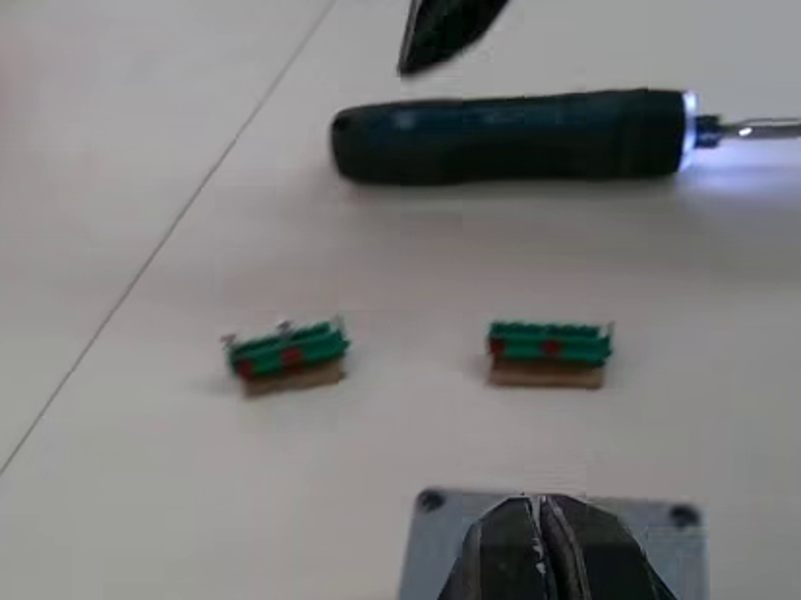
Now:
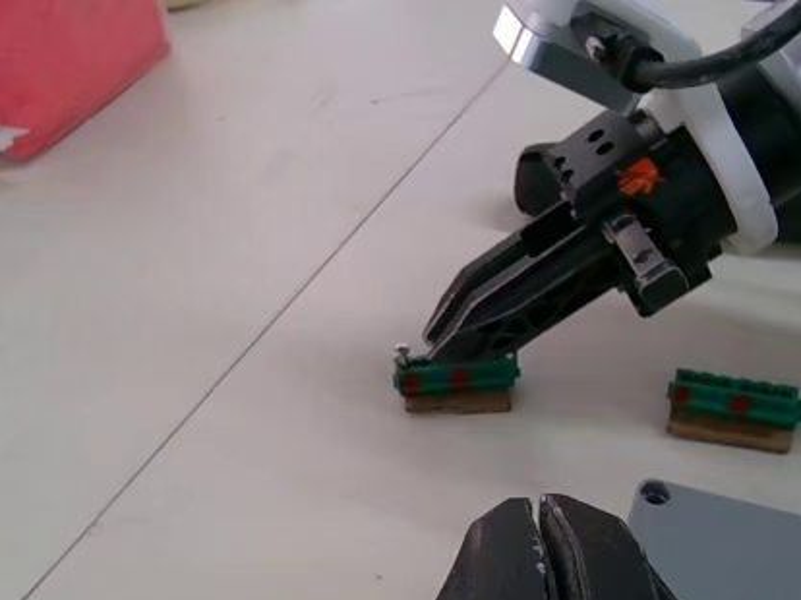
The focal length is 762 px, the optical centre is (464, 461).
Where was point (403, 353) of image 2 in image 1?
[228, 341]
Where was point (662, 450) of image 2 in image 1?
[488, 402]
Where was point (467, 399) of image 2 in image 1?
[300, 376]
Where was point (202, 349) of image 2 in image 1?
[38, 357]
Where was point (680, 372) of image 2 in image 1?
[494, 325]
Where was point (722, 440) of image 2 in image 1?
[538, 384]
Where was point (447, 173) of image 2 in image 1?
[269, 143]
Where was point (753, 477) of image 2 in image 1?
[567, 415]
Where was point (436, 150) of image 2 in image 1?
[256, 119]
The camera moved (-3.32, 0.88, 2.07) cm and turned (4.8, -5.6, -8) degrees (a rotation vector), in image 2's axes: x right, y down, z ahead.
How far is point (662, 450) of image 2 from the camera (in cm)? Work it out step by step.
Match in image 1: (488, 402)
Lens distortion: small
Corrected for the turn = (488, 402) rotated by (-4.8, 5.6, 8) degrees = (566, 475)
Shift in x = 566 - 662 = -96 px
Pixels from centre = 566 - 464 = 102 px
Depth = (focal length * move right - pixels from centre * move ahead) / shift = (762 * (-3.32) - 102 * 2.07) / (-96) = (-2529.84 - 211.14) / (-96) = -2740.98 / (-96) = 28.6 cm
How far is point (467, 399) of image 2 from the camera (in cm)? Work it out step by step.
Match in image 1: (300, 376)
Lens distortion: small
Corrected for the turn = (300, 376) rotated by (-4.8, 5.6, 8) degrees = (386, 424)
Shift in x = 386 - 467 = -81 px
Pixels from centre = 386 - 464 = -78 px
Depth = (focal length * move right - pixels from centre * move ahead) / shift = (762 * (-3.32) - (-78) * 2.07) / (-81) = (-2529.84 - (-161.46)) / (-81) = -2368.38 / (-81) = 29.2 cm
